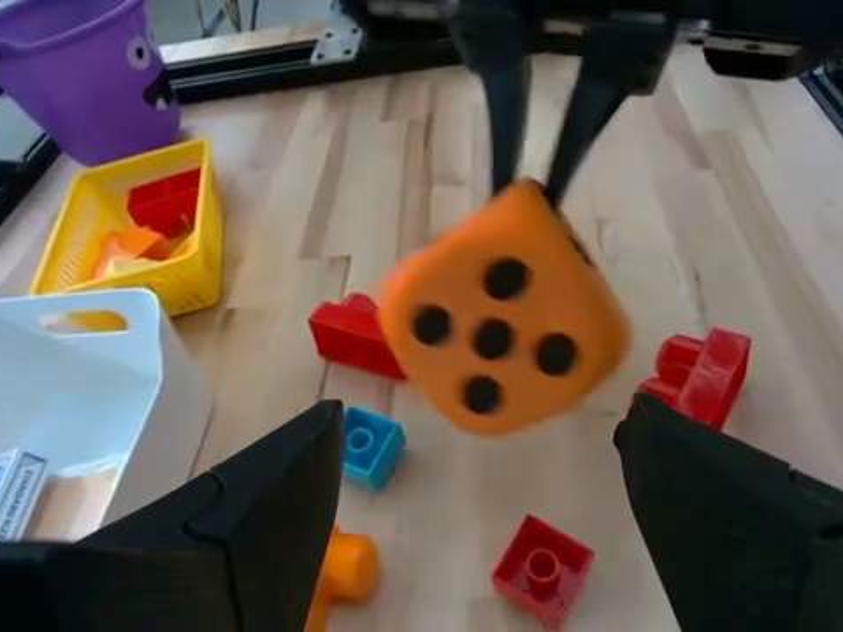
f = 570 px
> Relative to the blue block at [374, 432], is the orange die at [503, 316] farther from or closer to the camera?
closer
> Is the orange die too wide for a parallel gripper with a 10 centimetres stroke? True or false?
false
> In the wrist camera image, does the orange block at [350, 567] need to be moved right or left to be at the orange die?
right
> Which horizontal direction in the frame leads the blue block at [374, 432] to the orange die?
right
